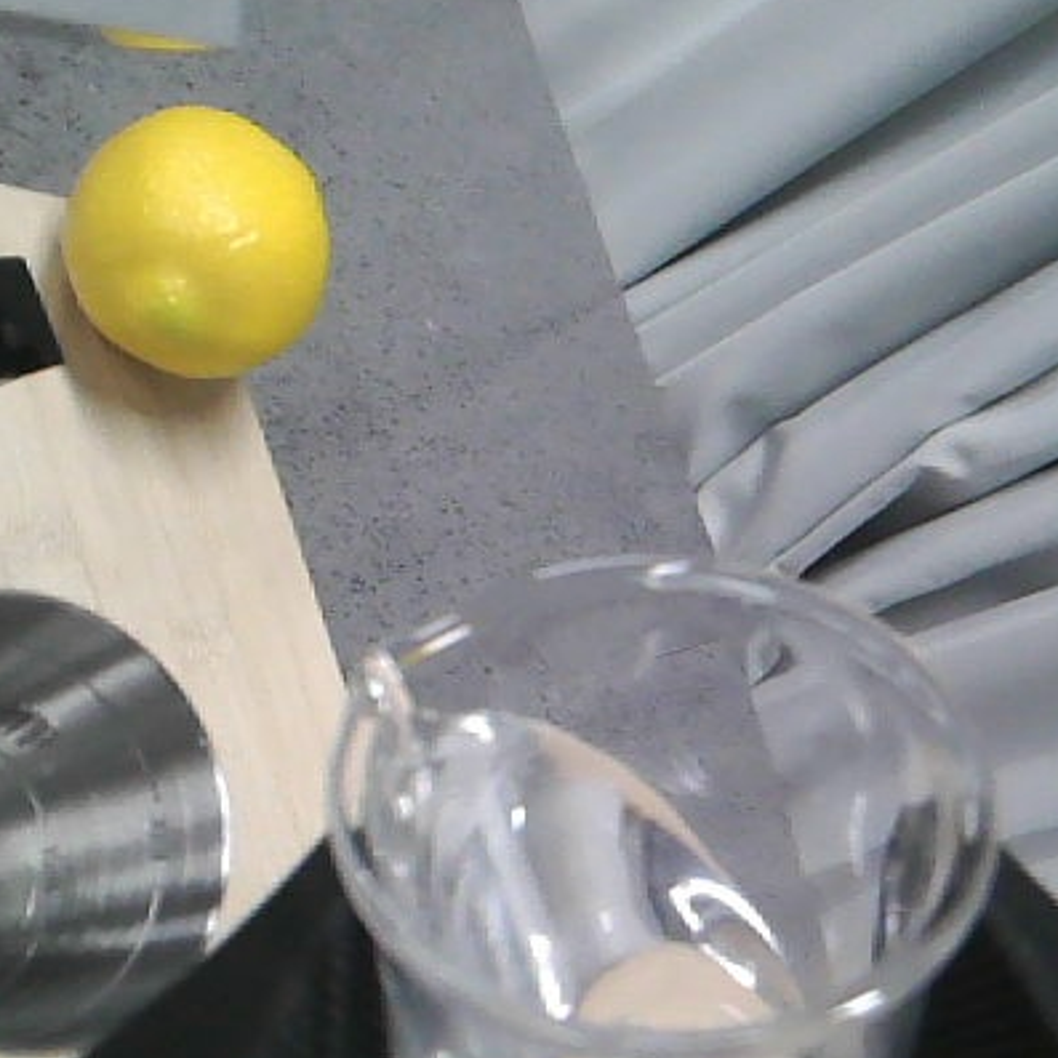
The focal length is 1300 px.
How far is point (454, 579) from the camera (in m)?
0.488
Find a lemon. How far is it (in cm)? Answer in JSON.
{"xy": [195, 230], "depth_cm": 31.8}
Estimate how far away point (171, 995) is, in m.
0.084
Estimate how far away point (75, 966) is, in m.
0.145
